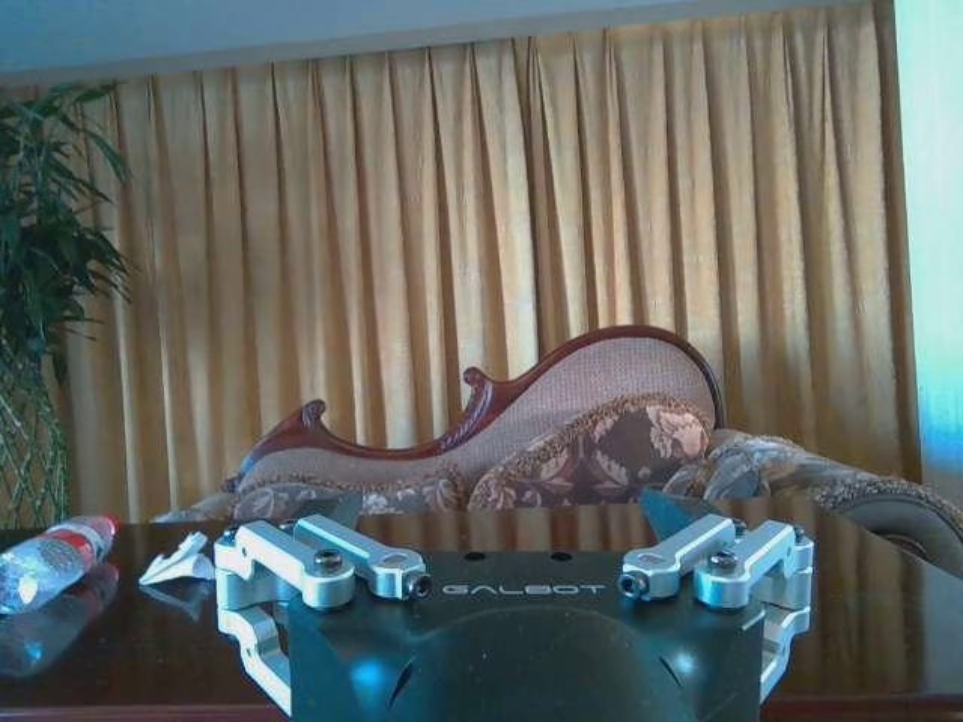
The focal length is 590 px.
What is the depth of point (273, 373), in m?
2.612
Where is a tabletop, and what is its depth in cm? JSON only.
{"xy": [873, 602], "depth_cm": 48.3}
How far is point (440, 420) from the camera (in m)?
2.557
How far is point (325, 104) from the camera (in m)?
2.569
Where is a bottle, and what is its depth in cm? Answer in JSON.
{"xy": [45, 560], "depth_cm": 57.9}
